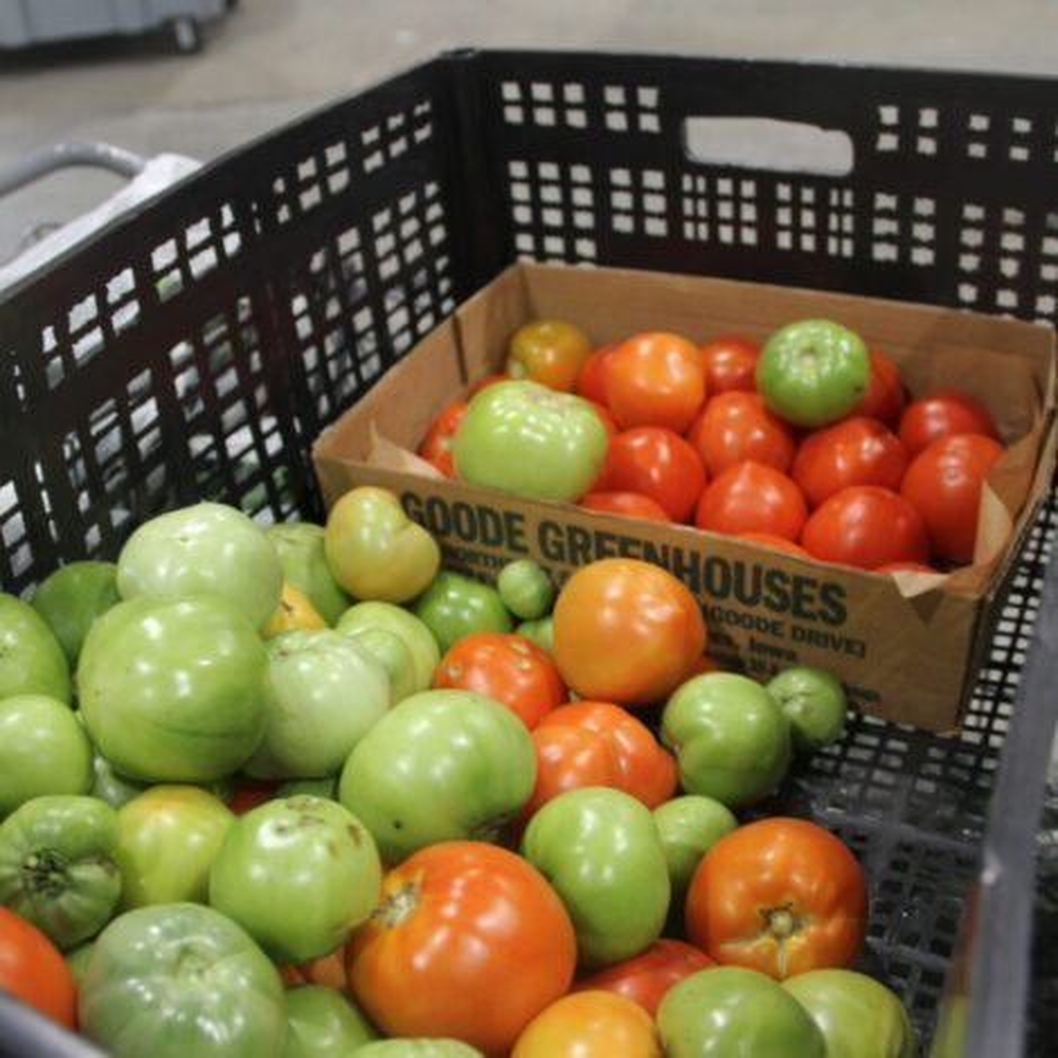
Seen from the camera, the red tomato at x=779, y=899 lies at a depth of 93.3 centimeters.
The distance separating the red tomato at x=779, y=899 and the green tomato at x=440, y=773 is roughly 15.5 centimeters.
The nearer to the camera, of the spot at x=512, y=487 and the green tomato at x=440, y=773, is the green tomato at x=440, y=773.
In camera coordinates, the spot at x=525, y=534 has a depth of 112.5 centimeters.
The picture puts the spot at x=165, y=710 at a depth of 89.9 centimeters.
The distance from the spot at x=525, y=534 to the spot at x=165, y=710 is 27.9 centimeters.
The distance between the lens and the spot at x=77, y=536 is 106.4 centimeters.
